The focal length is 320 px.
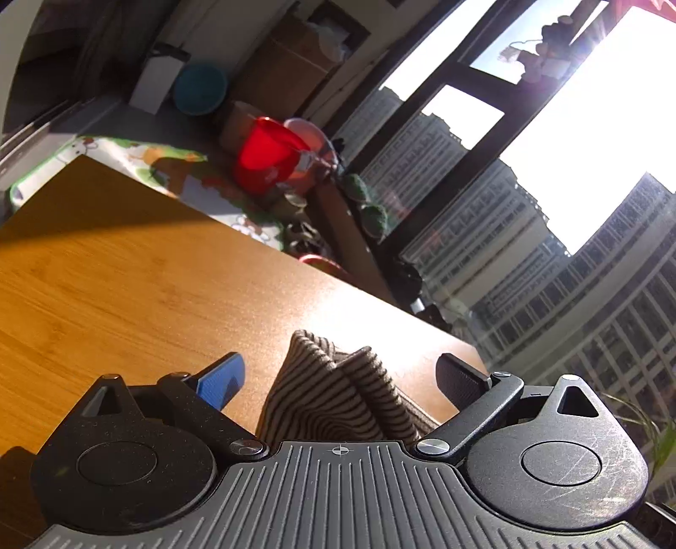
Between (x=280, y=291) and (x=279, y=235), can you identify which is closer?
(x=280, y=291)

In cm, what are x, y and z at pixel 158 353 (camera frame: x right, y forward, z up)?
(-10.0, 15.3, -4.0)

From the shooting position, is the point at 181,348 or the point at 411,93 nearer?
the point at 181,348

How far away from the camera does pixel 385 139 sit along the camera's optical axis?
1747 mm

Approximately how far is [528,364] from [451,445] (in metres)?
1.062

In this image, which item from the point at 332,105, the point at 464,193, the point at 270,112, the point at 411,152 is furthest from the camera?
the point at 332,105

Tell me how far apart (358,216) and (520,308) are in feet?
3.027

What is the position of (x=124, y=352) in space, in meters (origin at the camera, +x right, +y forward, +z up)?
(-0.114, 0.138, -0.038)

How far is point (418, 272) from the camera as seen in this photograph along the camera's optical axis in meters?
1.344

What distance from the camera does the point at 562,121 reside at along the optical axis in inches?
37.23

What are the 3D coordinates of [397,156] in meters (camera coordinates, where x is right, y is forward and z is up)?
(0.330, 1.666, 0.700)

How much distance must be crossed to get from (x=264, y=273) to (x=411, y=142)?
5.282ft

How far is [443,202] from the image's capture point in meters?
1.284

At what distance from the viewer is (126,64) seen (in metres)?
1.355

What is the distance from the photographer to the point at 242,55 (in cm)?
165.5

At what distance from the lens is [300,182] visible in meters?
1.704

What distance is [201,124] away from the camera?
1.691m

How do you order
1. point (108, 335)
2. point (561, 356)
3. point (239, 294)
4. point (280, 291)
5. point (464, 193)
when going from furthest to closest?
point (464, 193) → point (561, 356) → point (280, 291) → point (239, 294) → point (108, 335)

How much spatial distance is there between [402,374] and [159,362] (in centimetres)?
22.5

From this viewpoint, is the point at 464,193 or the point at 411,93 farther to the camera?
the point at 411,93

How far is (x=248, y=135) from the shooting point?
1.552 m

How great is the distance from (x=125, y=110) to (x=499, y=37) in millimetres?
2110

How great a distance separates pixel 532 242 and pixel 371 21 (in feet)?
6.483
